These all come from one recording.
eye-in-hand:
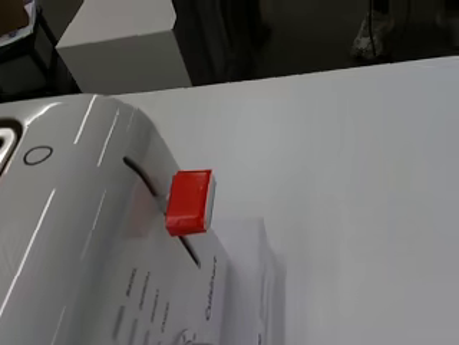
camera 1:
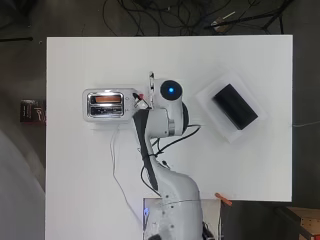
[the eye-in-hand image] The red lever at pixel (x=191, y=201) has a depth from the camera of 0.218m.
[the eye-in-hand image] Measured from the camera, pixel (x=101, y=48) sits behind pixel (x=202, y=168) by 0.824m.
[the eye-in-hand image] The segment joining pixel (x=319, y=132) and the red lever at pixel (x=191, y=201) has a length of 0.310m.
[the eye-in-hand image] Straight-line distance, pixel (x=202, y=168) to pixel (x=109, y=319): 0.334m.
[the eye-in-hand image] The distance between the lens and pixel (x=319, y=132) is 0.498m.
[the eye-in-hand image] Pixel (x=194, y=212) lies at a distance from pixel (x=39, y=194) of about 0.070m.
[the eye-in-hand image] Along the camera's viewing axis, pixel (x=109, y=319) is 0.175m out.
